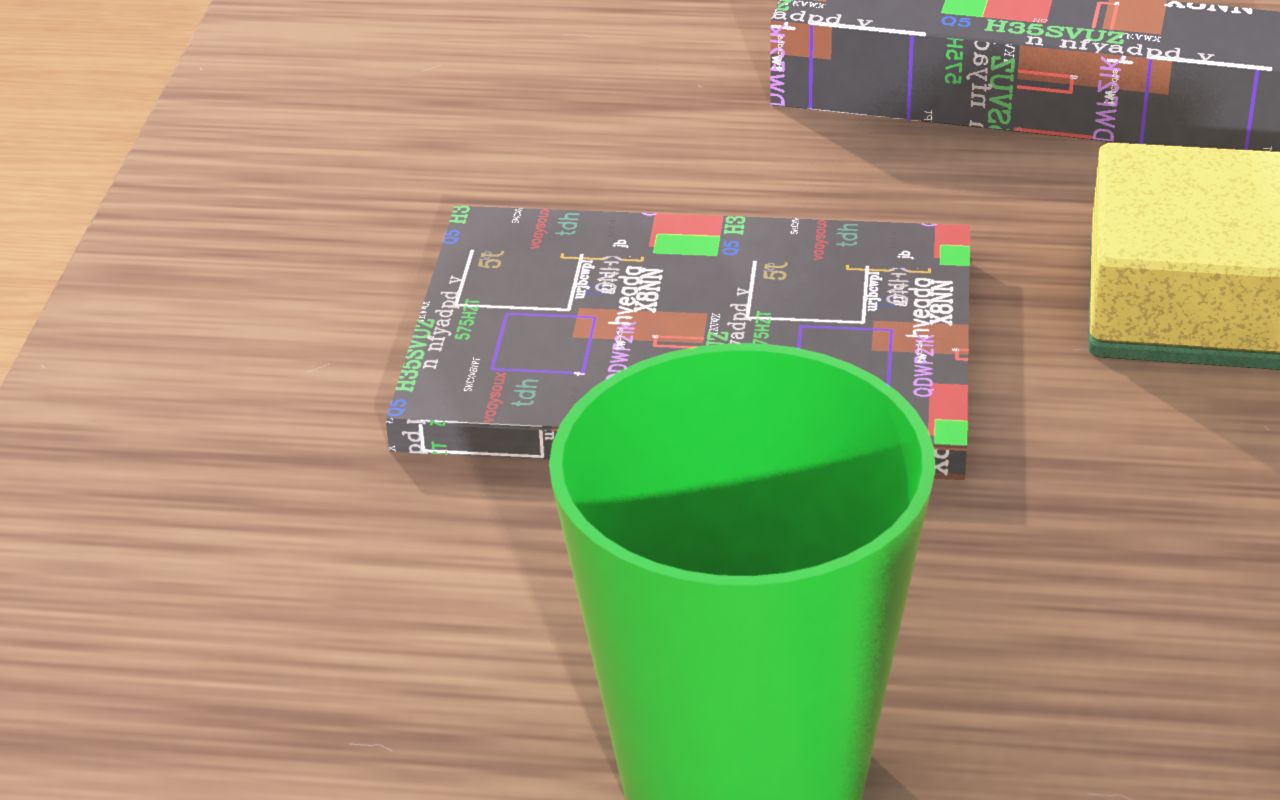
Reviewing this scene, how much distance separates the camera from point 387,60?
956 millimetres

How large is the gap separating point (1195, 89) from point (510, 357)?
0.277 meters

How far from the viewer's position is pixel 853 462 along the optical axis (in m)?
0.612

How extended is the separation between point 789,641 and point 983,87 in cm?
38.7

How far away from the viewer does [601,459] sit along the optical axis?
1.984 ft

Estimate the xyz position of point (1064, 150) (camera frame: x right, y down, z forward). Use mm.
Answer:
(156, -92, 888)

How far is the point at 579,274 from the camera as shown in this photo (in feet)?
2.660

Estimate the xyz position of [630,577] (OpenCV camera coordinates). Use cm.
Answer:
(-0.2, 4.0, 55.1)

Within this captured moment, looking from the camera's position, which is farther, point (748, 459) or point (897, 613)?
point (748, 459)

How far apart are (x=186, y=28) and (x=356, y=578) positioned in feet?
7.063

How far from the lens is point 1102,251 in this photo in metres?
0.768

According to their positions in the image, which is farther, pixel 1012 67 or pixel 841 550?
pixel 1012 67

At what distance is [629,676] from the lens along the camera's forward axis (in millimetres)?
581

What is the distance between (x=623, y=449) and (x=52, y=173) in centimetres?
202.1

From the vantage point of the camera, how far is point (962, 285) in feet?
2.621

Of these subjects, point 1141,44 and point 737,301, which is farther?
point 1141,44

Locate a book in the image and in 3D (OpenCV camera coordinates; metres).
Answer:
(664, 290), at (0.008, -0.036, 0.802)

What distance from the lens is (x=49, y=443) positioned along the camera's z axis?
76.6 centimetres
